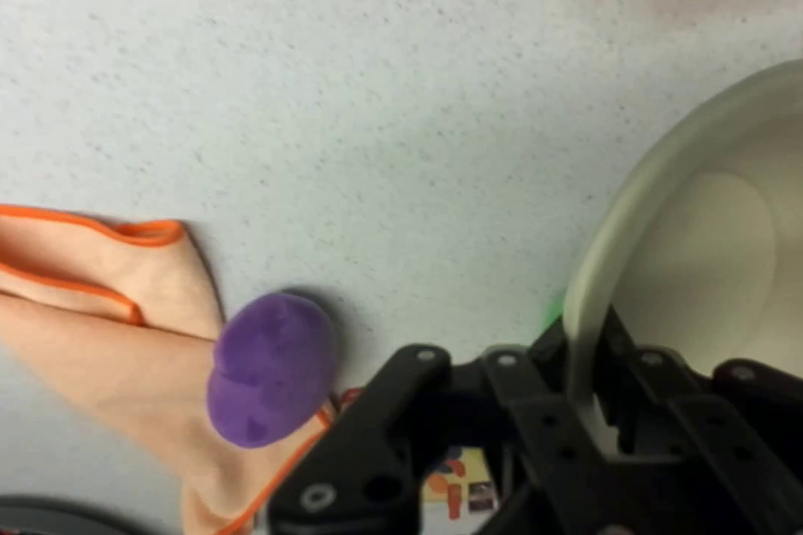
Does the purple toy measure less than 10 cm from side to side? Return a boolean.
True

